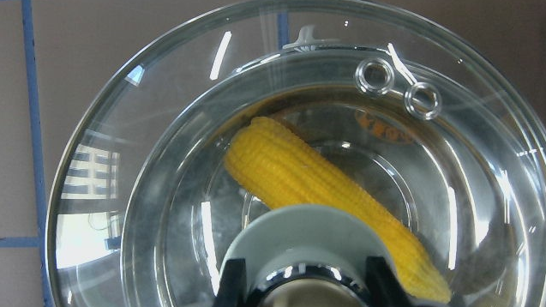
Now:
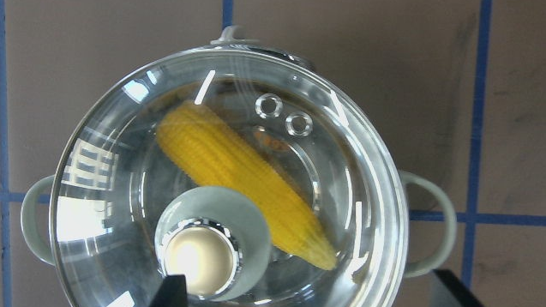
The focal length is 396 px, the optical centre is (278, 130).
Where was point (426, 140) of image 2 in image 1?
hidden
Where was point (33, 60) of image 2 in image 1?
[67, 88]
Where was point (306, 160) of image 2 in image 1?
[399, 177]
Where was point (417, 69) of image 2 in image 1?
[506, 63]
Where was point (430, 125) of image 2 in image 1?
hidden
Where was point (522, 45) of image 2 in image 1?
out of view
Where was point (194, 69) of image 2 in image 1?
[276, 79]
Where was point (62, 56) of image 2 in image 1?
[99, 80]
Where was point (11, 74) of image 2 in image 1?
[43, 105]
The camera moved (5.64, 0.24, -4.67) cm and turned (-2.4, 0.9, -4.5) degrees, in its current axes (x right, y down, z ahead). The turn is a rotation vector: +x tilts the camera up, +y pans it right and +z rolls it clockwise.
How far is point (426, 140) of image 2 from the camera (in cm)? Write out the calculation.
In image 1: hidden, so can't triangulate
Estimated depth ≈ 38.0 cm
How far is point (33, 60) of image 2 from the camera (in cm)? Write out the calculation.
In image 1: (67, 88)
Lens distortion: small
Corrected for the turn = (67, 88) rotated by (2.4, -0.9, 4.5) degrees = (62, 54)
Parallax in x = 62 − 33 = 29 px
Pixels from centre = 62 − 278 = -216 px
Depth = (focal length × move right − pixels from centre × move ahead) ÷ parallax = (396 × 5.64 − (-216) × (-4.67)) ÷ 29 = (2233.44 − 1008.72) ÷ 29 = 1224.72 ÷ 29 = 42.2 cm
